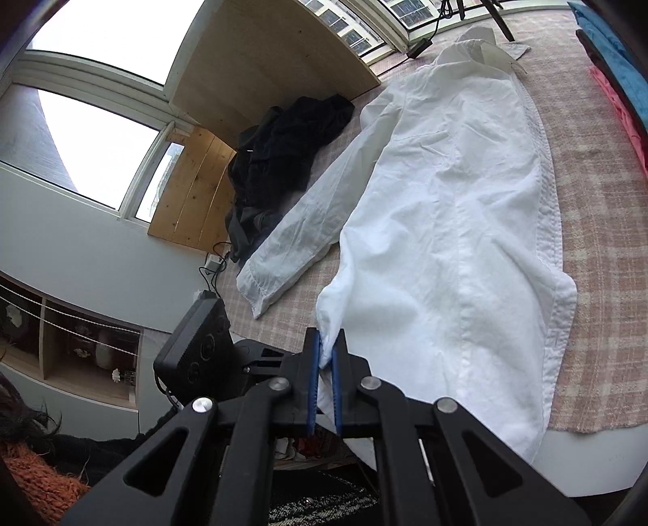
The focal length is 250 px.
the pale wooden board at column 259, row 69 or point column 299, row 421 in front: point column 299, row 421
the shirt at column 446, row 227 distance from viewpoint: 20.2 centimeters
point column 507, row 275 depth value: 15.2 centimeters
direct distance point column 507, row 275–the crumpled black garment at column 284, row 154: 43.8 centimeters
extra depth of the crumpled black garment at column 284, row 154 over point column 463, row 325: 28.4 centimeters
